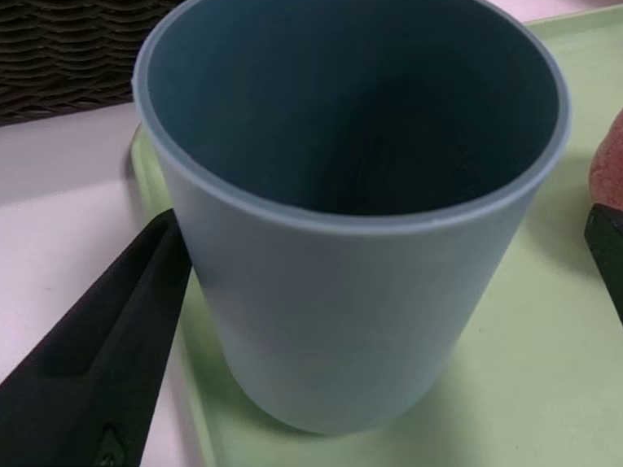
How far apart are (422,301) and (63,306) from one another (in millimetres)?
140

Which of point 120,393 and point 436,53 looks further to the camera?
point 436,53

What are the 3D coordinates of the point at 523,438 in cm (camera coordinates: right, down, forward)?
(6.3, 6.1, 15.2)

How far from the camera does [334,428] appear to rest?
145mm

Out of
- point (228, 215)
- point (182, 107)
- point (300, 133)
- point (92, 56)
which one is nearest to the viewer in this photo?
point (228, 215)

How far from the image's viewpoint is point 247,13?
116 millimetres

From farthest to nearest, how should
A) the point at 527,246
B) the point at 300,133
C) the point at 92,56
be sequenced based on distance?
the point at 92,56 → the point at 527,246 → the point at 300,133

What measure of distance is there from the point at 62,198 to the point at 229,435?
0.120 metres

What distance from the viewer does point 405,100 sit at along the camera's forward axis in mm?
137

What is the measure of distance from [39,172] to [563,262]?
8.34 inches

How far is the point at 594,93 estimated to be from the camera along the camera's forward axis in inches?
9.86

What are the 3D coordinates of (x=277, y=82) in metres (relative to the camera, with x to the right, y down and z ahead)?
(-0.008, -0.038, 0.134)

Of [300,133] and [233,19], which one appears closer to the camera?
[233,19]

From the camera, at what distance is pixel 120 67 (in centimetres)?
22.9

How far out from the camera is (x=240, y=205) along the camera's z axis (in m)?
0.074

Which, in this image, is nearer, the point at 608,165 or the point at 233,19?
the point at 233,19

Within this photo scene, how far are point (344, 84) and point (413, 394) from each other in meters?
0.087

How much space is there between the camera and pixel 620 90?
25.2 cm

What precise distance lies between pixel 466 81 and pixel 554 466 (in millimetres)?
112

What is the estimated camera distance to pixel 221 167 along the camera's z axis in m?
0.132

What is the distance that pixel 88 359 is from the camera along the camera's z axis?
0.082 m

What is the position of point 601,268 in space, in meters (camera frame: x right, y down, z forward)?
(0.064, 0.008, 0.111)

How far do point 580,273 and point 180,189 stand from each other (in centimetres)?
15.9
